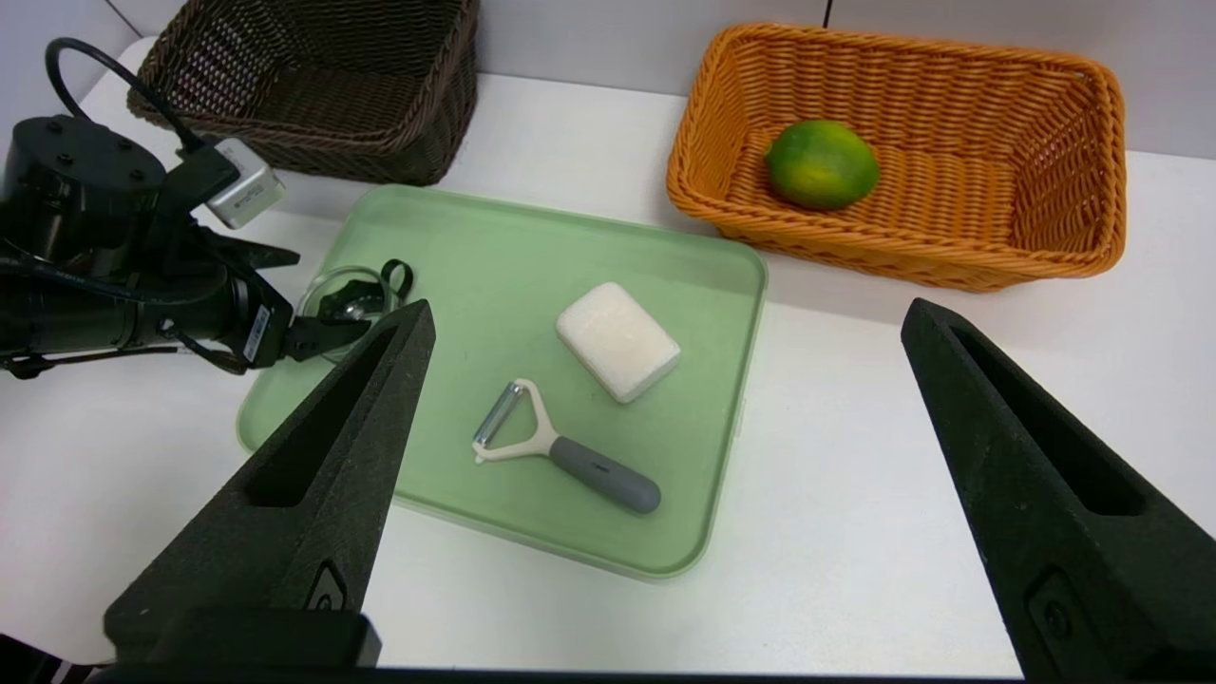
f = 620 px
> If the peeler stays put and the green fruit at column 821, row 160 is nudged so they separate, which way is the green fruit at column 821, row 160 nudged, right or left, as the camera sees it?
Right.
> Which way should the gripper drift, right or left, to bump into the orange basket at column 990, row 122?
Right.
> From the camera's viewpoint, should the green fruit at column 821, row 160 be moved right or left to close the sideways gap to the peeler?
Left.
> If the image is revealed gradually from the bottom up, which of the white soap-like block at column 618, row 340 or the peeler appears first?
The peeler.
